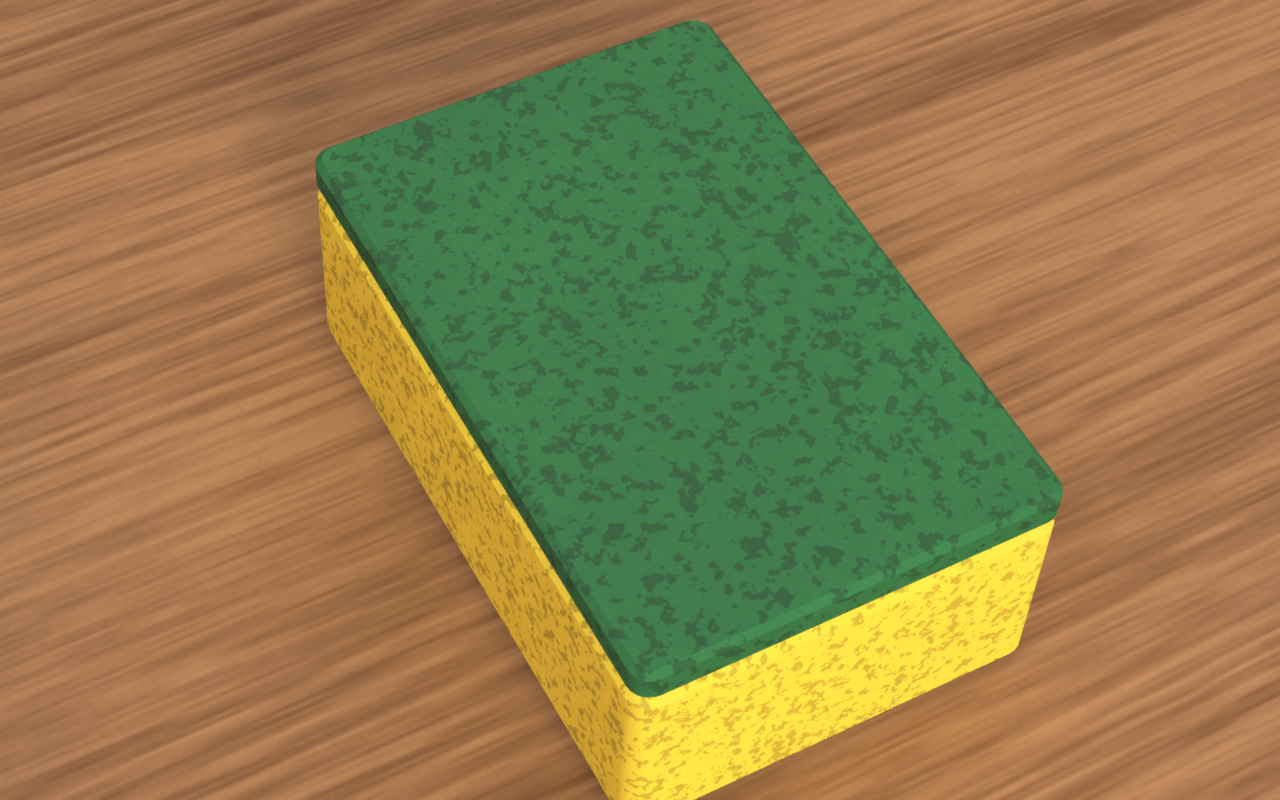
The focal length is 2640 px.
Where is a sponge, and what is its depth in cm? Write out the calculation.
Pixel: (679, 411)
Opposite edges: (503, 85), (878, 713)
Span in the image = √((878 - 503)² + (713 - 85)²) = 731 px
Physical span ≈ 10.8 cm
Distance = focal length × physical span / span in the image = 2640 × 10.8 / 731 = 39.0 cm
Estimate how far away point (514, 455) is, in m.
0.354
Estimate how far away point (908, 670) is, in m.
0.370
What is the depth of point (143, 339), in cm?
41.4
